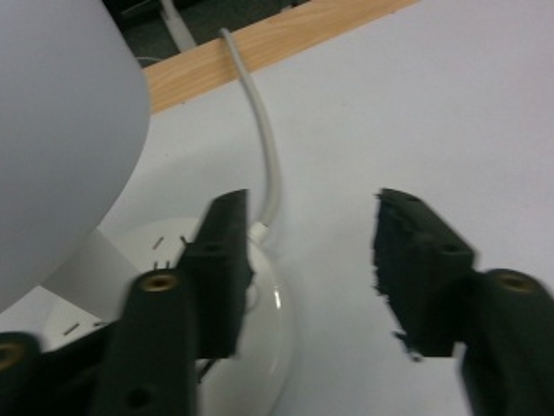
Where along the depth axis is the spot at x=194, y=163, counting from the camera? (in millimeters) ~257 millimeters
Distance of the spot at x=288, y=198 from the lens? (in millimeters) ~232 millimeters
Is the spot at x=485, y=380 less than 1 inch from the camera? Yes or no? No
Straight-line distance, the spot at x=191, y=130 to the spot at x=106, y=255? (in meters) ~0.173 meters
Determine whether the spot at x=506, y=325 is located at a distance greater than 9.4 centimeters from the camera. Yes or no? No
